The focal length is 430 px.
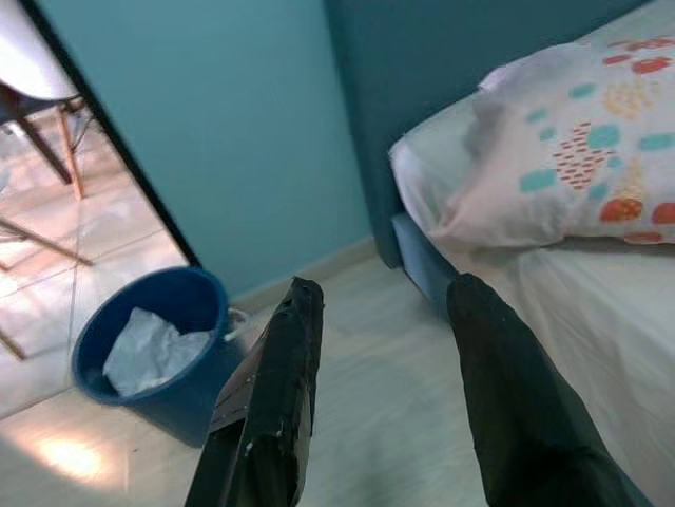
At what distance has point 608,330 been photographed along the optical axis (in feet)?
1.585

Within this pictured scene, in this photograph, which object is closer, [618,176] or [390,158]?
[618,176]

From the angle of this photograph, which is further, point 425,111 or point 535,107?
point 425,111

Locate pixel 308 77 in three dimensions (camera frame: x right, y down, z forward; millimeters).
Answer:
(-68, -345, 854)

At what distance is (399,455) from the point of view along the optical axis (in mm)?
842

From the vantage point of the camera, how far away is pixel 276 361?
0.233ft

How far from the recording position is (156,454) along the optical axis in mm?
953

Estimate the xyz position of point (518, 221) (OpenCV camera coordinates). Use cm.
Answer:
(21.0, -3.6, 51.5)

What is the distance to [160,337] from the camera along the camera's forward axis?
911mm

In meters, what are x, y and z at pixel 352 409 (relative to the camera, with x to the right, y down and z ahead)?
(0.022, 0.339, 0.925)

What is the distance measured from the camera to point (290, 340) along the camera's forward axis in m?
0.076

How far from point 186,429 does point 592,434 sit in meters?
0.944

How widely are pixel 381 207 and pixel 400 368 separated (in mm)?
366

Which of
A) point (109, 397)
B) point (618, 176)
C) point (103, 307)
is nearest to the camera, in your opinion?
point (618, 176)

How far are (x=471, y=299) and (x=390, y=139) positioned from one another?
842 millimetres

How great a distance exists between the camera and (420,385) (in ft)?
3.046

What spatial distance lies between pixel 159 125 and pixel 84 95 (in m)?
0.127

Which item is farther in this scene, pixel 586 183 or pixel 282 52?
pixel 282 52

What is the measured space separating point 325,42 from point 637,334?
0.708 meters

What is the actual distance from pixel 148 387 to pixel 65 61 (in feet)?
1.999

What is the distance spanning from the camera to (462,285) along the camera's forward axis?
0.103 meters

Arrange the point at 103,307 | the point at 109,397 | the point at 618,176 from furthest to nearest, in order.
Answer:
the point at 103,307
the point at 109,397
the point at 618,176

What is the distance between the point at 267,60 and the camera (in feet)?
2.663
